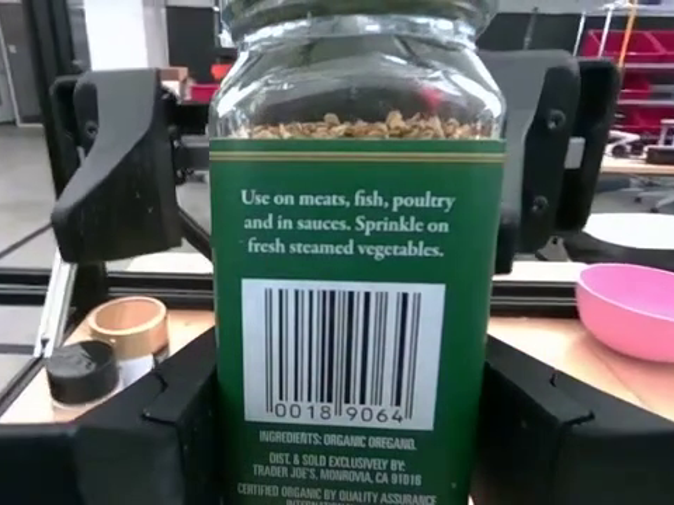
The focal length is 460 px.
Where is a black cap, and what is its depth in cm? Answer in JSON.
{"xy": [83, 372], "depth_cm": 29.2}
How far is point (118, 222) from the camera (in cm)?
11.7
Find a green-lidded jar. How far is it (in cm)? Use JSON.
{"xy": [358, 105], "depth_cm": 6.5}
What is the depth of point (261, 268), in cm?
6.9
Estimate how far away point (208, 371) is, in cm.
7.5
